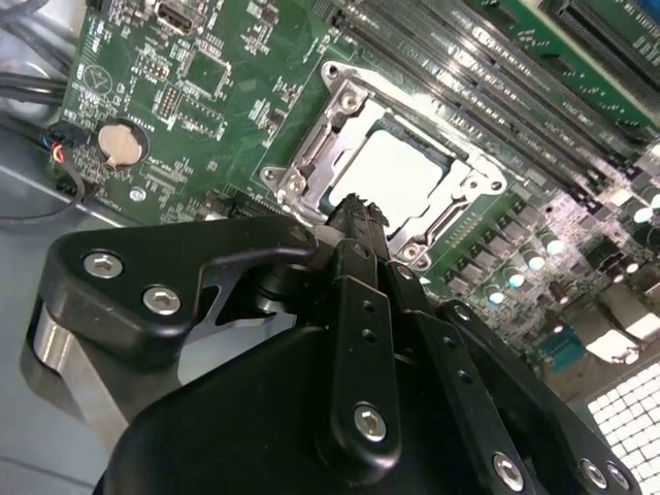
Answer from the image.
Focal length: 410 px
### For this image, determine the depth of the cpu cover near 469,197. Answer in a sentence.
The depth is 7.7 inches.

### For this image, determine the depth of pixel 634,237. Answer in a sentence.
The depth is 8.2 inches.

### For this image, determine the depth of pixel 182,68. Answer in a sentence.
The depth is 6.8 inches.

